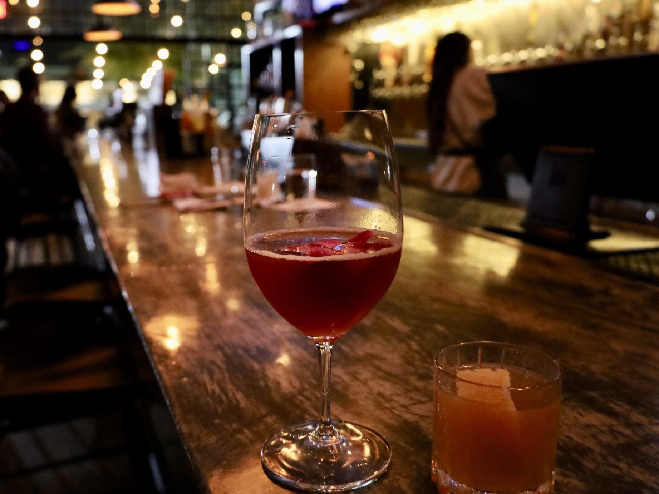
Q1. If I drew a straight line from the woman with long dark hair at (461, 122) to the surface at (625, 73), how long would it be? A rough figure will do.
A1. about 1.8 m

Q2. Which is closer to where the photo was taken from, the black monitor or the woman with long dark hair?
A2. the black monitor

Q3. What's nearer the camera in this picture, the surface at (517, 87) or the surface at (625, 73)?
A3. the surface at (625, 73)

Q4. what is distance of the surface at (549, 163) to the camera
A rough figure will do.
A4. about 1.6 m

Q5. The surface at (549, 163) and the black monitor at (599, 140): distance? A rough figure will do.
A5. about 0.1 m

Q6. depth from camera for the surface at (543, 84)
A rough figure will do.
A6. about 1.5 m

